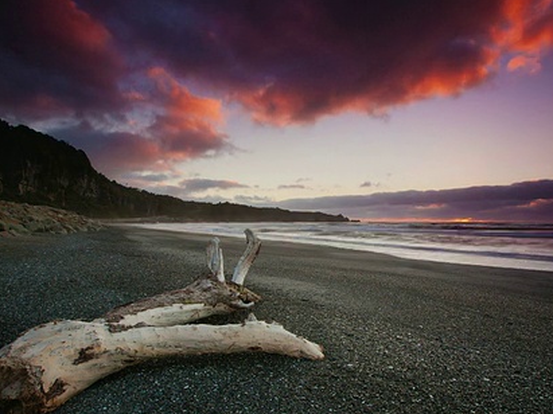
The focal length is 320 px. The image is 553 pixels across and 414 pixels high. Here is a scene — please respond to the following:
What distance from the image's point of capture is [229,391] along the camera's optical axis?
2.54 meters

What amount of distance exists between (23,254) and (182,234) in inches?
726

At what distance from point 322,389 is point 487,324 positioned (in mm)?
3021

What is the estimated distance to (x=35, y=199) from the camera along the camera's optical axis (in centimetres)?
8304

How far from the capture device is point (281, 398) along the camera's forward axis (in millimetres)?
2448

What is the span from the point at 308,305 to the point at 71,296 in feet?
11.4

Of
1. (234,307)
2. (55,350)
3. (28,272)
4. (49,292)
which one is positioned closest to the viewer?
(55,350)

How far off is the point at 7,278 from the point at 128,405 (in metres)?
4.84

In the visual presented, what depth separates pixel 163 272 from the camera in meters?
7.35

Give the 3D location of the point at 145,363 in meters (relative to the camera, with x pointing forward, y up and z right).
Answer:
(3.01, -1.41, -1.13)

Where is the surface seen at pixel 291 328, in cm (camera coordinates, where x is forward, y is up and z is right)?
(396, -152, 22)

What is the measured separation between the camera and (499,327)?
159 inches

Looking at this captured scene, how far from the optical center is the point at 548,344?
3.45m

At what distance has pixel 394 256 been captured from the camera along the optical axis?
44.2ft

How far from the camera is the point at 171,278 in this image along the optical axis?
6.66 metres

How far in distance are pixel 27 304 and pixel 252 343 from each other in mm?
3427

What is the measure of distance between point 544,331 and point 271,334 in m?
3.78

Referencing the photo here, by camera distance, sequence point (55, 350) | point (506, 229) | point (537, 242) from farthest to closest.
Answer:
point (506, 229)
point (537, 242)
point (55, 350)

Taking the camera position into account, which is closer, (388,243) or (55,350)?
(55,350)

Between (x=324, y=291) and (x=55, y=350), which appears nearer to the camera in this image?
(x=55, y=350)

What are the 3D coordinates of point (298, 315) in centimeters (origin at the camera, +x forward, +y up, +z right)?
(448, -153, 34)

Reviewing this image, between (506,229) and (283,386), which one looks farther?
(506,229)

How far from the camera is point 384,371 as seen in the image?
2.81m
